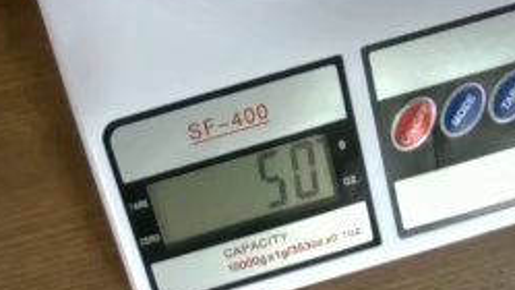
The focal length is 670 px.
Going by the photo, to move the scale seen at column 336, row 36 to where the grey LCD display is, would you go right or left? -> Left
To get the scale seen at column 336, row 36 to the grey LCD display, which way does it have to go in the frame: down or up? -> Down
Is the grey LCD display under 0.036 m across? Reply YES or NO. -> YES
